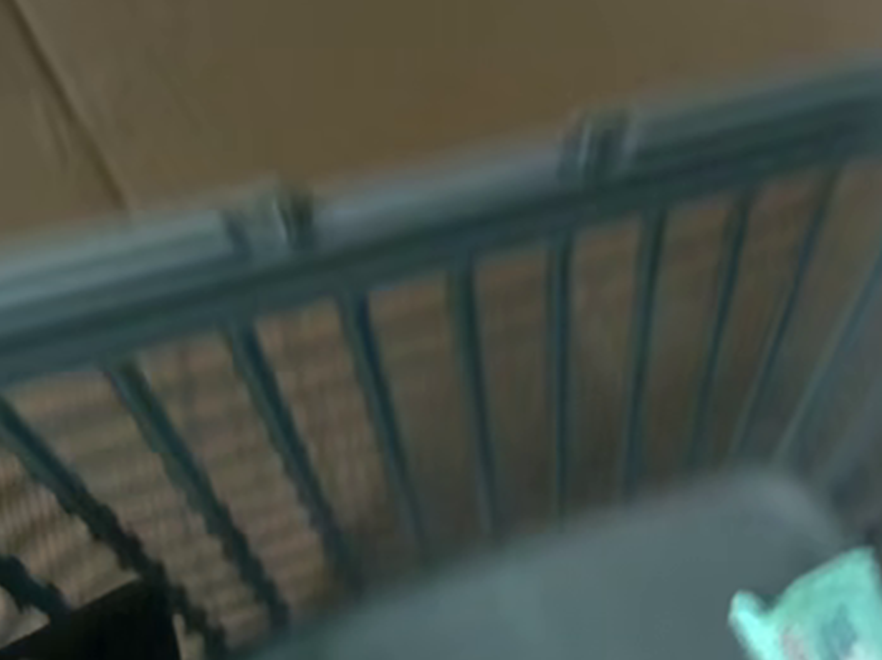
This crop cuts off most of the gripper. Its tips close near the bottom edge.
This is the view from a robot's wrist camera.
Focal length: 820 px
From the hand's current position, the grey plastic lattice basket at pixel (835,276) is to the right.
Moving straight along its axis, the tool tip reaches the level of the grey plastic lattice basket after 240 millimeters.
